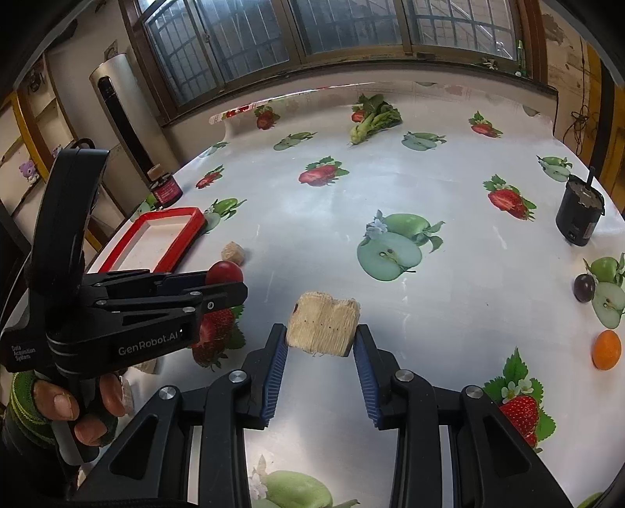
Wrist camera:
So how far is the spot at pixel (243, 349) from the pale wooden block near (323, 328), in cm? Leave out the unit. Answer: 12.0
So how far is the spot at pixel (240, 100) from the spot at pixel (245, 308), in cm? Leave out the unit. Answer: 161.1
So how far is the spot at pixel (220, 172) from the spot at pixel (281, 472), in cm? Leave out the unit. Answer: 51.4
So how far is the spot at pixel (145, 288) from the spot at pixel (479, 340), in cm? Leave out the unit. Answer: 25.9
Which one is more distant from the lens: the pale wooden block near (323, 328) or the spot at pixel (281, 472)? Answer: spot at pixel (281, 472)
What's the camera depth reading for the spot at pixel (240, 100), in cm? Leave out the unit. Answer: 124.4
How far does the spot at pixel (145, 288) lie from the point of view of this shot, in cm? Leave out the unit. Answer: 15.1
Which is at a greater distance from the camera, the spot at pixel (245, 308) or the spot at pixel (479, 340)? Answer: spot at pixel (245, 308)
